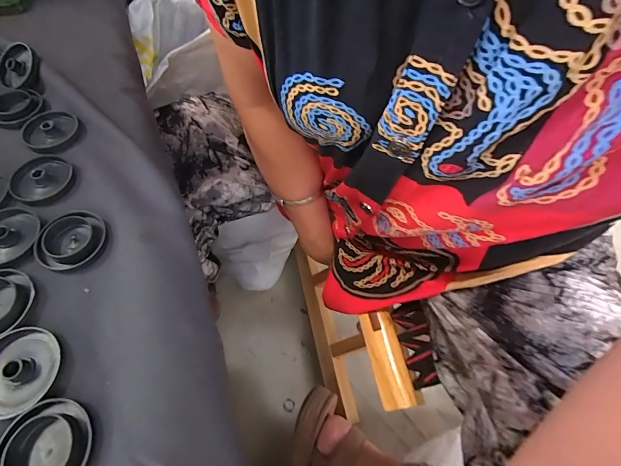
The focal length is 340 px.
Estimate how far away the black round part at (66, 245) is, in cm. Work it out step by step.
Opposite edges: (35, 242), (106, 242)
True size ≈ 3.6 cm
Apparent size = 106 − 35 = 71 px
Distance from the camera = focal length × true size / apparent size = 340 × 3.6 / 71 = 17.2 cm
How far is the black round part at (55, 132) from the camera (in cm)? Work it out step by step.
Opposite edges: (21, 131), (82, 131)
True size ≈ 3.9 cm
Apparent size = 82 − 21 = 61 px
Distance from the camera = focal length × true size / apparent size = 340 × 3.9 / 61 = 21.7 cm
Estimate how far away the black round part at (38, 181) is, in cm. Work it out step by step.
Opposite edges: (10, 180), (74, 180)
True size ≈ 3.7 cm
Apparent size = 74 − 10 = 64 px
Distance from the camera = focal length × true size / apparent size = 340 × 3.7 / 64 = 19.7 cm
